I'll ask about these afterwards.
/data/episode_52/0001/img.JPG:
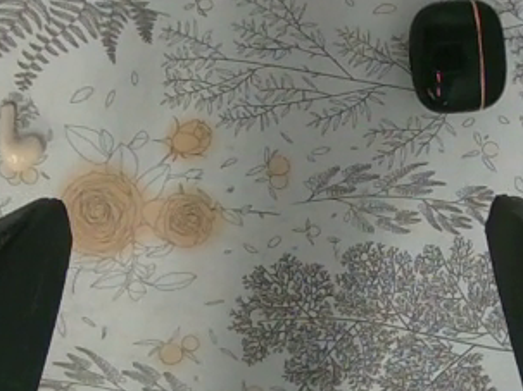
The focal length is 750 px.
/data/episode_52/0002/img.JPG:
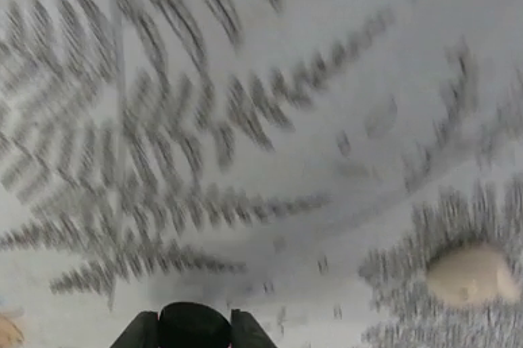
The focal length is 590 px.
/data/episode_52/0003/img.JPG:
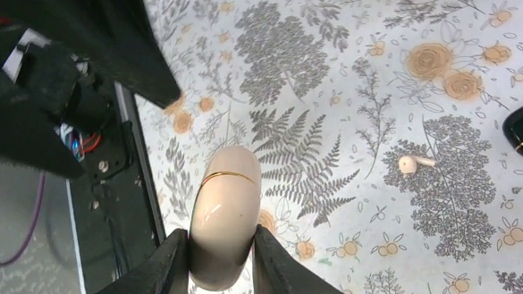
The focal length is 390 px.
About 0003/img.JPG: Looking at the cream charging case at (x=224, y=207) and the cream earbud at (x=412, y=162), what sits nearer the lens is the cream charging case.
